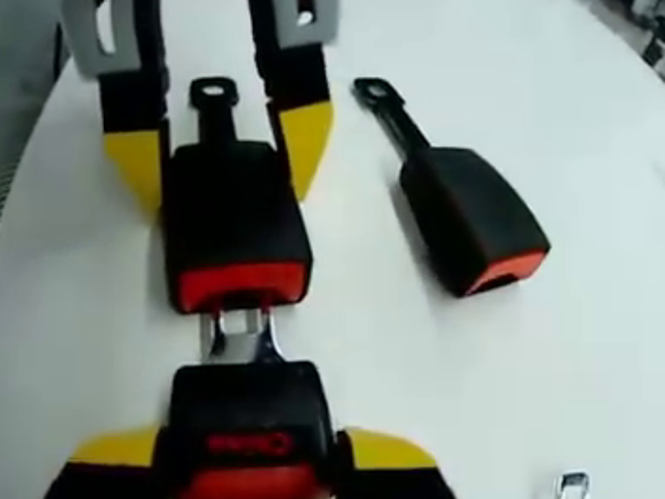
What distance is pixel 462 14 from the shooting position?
41.5cm

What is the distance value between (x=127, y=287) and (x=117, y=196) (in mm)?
48

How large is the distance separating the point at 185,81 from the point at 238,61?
0.04 metres

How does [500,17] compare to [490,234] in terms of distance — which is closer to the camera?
[490,234]

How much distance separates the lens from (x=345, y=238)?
0.587 ft

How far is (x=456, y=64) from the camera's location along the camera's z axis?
312 millimetres

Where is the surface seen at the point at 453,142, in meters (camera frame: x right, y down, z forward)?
(0.079, -0.067, 0.241)

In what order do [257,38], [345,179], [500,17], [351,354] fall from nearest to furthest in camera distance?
[257,38]
[351,354]
[345,179]
[500,17]

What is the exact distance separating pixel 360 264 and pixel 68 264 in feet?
0.41

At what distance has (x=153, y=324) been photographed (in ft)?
0.45

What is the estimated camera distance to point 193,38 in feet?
0.83

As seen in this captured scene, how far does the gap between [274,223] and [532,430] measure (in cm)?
14.2

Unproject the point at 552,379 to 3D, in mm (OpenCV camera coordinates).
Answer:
(110, 59, 165)

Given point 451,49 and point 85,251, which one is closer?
point 85,251

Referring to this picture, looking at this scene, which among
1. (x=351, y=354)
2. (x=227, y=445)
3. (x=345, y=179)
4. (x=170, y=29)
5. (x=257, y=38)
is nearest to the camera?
(x=227, y=445)

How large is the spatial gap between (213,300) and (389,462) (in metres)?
0.08

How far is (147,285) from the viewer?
0.471 feet

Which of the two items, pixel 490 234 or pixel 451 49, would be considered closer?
pixel 490 234

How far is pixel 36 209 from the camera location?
14.8 centimetres

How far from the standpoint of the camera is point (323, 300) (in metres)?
0.16

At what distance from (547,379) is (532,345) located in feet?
0.06

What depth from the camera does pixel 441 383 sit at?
0.498ft

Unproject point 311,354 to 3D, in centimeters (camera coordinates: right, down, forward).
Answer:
(-0.7, 3.9, 14.5)
